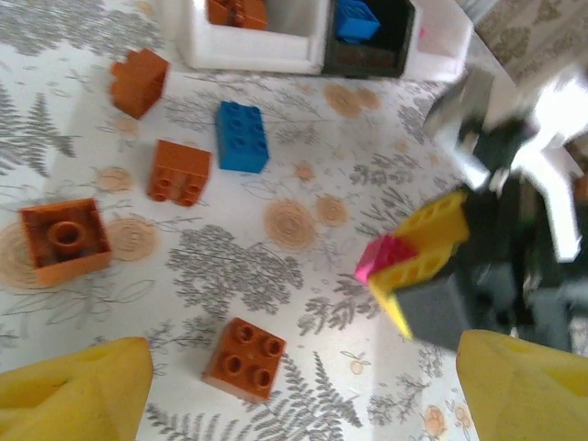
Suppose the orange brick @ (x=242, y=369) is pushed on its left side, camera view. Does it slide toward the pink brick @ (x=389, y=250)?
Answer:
yes
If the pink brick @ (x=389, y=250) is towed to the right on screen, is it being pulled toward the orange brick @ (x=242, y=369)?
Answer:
no
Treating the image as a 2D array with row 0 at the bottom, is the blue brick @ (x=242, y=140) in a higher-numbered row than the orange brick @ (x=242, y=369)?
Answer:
yes
